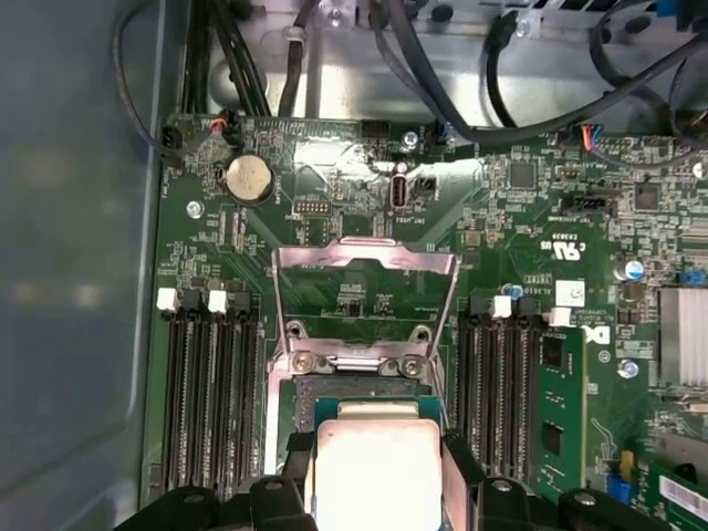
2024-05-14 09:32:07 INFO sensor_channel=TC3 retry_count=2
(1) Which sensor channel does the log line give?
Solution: The log line gives the sensor channel as TC3.
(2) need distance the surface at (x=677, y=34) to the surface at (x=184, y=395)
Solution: 29.2 cm.
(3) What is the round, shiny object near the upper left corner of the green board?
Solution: A coin cell battery
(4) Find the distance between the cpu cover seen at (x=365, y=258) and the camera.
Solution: 19.3 cm.
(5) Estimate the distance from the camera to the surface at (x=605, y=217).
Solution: 19.8 cm.
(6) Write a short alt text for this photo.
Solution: A robot gripper holds a processor above a green server motherboard with its socket frame raised.
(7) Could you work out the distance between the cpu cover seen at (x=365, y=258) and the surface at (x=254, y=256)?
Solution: 4.9 cm.
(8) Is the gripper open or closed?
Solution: Partly open, with its jaws around a chip
